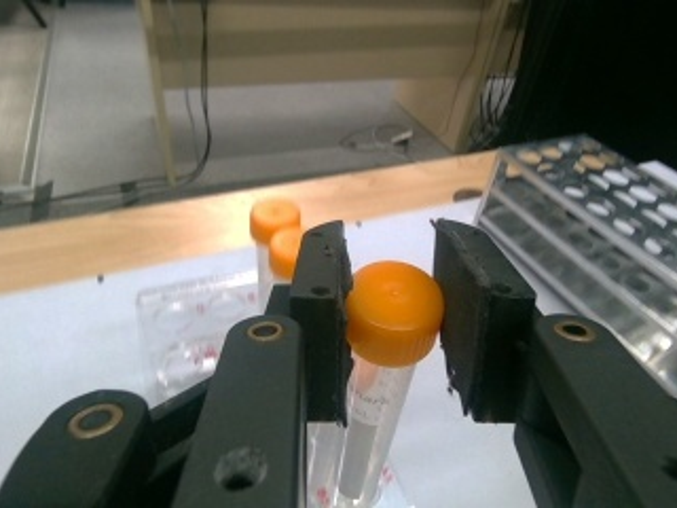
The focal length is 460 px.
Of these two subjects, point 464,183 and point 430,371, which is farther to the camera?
point 464,183

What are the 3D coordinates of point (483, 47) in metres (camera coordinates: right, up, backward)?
(0.512, 0.729, -1.611)

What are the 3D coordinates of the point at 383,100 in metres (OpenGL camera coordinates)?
(0.234, 0.788, -2.355)

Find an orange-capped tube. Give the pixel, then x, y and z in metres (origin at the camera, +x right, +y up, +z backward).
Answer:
(388,318), at (0.010, -0.012, -0.089)

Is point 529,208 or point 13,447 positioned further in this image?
point 529,208

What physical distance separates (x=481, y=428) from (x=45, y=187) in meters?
1.669

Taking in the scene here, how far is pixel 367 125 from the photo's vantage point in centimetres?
210.7

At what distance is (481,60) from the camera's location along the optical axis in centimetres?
163.0

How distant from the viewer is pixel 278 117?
2.091 meters

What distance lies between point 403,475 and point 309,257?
0.186m

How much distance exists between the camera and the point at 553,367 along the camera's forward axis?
2.55 inches

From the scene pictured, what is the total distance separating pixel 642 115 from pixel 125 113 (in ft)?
6.227

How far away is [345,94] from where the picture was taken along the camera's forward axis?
2371 millimetres

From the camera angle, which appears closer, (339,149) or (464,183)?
(464,183)

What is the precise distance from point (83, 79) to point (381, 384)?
259.0 cm

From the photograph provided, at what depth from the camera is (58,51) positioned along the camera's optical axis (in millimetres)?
2434

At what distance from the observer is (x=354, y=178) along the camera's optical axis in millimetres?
481

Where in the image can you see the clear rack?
[189,327]

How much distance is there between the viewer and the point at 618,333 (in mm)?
305
